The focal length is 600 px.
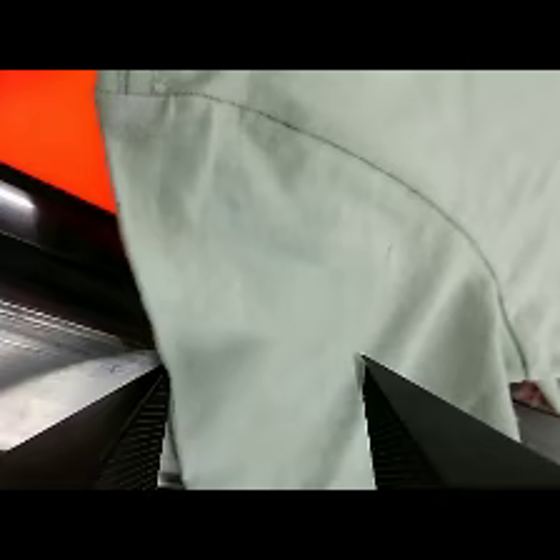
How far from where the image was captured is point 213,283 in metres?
0.167

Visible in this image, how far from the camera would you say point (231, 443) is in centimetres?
19.3

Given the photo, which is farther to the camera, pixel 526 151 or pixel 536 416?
pixel 536 416

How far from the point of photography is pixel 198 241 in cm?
15.9

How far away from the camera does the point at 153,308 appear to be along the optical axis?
158mm

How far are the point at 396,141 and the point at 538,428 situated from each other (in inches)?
8.67

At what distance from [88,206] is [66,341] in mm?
35

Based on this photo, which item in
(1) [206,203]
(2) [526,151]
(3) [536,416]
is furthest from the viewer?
(3) [536,416]

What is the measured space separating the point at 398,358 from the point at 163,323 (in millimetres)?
100

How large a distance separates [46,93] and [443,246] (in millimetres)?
141

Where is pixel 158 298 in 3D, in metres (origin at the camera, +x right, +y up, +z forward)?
(-0.027, -0.002, 0.158)

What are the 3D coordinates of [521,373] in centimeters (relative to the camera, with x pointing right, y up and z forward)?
(11.5, -3.7, 26.7)

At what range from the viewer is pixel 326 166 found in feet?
0.570

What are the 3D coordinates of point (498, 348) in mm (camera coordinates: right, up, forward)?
(95, -24, 239)

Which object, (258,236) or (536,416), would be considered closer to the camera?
(258,236)

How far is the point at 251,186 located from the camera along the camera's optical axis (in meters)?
0.163

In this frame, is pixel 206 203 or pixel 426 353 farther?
pixel 426 353

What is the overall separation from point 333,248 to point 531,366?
0.434 feet

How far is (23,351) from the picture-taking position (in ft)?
0.490

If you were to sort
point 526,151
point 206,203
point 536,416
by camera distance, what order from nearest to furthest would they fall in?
point 206,203
point 526,151
point 536,416

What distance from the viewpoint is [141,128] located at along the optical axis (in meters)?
0.138

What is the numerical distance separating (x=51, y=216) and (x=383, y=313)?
116mm

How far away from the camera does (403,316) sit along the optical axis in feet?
0.712
